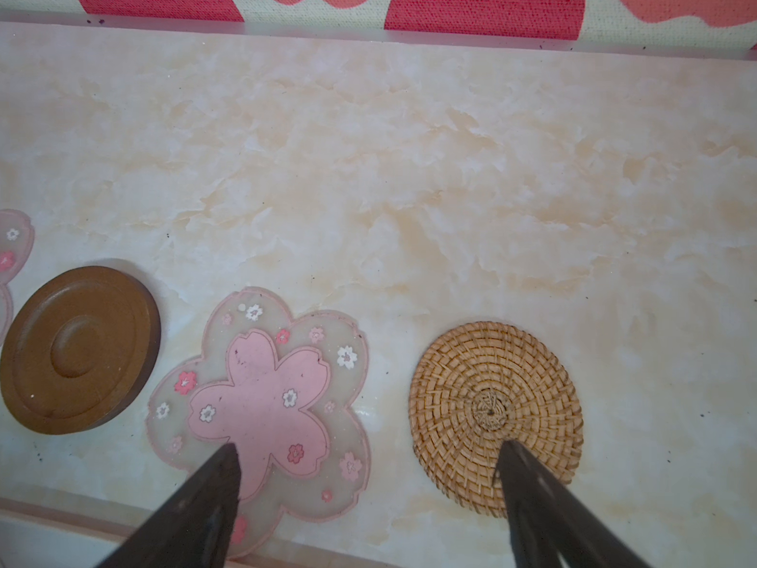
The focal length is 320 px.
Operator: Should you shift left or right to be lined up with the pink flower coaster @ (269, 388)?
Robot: Left
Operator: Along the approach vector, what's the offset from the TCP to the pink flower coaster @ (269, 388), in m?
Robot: 0.105 m
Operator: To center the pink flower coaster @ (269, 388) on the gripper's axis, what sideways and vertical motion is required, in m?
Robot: Left 0.065 m, down 0.076 m
